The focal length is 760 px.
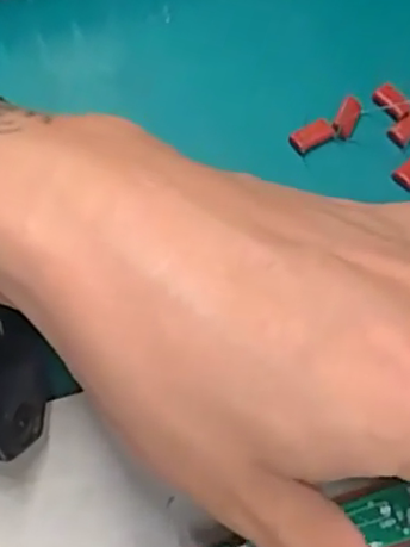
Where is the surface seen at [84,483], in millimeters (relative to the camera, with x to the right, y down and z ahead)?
(-36, 63, 230)

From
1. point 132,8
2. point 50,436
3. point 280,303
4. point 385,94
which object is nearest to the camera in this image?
point 280,303

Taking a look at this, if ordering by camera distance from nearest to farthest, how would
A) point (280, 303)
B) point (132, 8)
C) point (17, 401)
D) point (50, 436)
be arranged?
point (280, 303), point (17, 401), point (50, 436), point (132, 8)

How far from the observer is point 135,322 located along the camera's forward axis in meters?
0.15

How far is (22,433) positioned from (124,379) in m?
0.07

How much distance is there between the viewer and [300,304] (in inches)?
6.12

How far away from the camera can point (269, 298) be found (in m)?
0.15

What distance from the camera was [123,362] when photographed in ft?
0.52

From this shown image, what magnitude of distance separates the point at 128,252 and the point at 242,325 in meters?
0.03

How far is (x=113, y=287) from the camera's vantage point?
0.505ft

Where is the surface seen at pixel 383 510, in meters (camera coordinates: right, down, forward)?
(0.049, 0.065, 0.210)

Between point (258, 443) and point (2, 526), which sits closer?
point (258, 443)

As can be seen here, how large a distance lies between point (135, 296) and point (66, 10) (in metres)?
0.22

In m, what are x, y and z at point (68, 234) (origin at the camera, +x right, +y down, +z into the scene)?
(-0.028, -0.008, 0.156)

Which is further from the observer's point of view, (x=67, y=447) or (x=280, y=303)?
(x=67, y=447)

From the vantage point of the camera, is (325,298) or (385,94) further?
(385,94)

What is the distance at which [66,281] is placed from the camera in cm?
15.5

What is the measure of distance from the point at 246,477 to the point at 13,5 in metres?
0.25

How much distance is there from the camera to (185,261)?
0.16 meters

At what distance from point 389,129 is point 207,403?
169 mm

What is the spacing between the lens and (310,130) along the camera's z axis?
0.29m

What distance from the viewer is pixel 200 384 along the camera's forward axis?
155 mm
